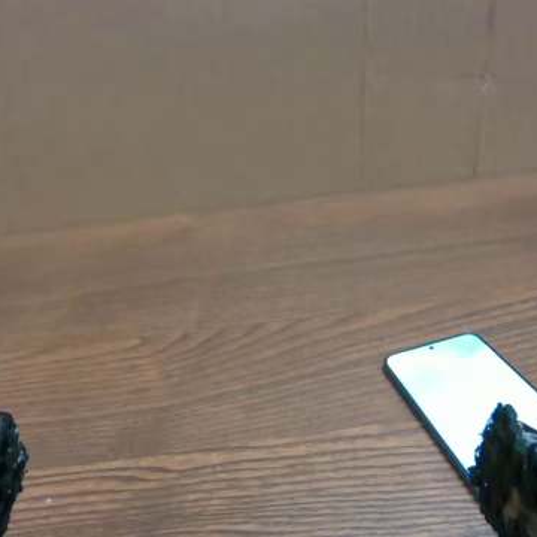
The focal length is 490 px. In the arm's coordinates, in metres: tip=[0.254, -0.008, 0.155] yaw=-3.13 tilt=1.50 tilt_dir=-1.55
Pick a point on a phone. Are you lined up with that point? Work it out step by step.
Phone: pixel (452, 375)
Where the gripper would land if lowered vertically: below the image
Error right in the image: about 0.115 m
Error up in the image: about 0.174 m
Image right, in the arm's axes = (cos(yaw), sin(yaw)) = (cos(-3.13), sin(-3.13)) = (-1.000, -0.012)
Image up, in the arm's axes = (-sin(yaw), cos(yaw)) = (0.012, -1.000)
Move = error right * image right + error up * image up = 0.115 * (-1.000, -0.012) + 0.174 * (0.012, -1.000) = (-0.113, -0.175) m
New position = tip + move = (0.254, -0.008) + (-0.113, -0.175) = (0.141, -0.183) m
Length of the move = sqrt((-0.113)^2 + (-0.175)^2) = 0.208 m
Lined up (within 0.02 m)? 0.208 >= 0.02, so no
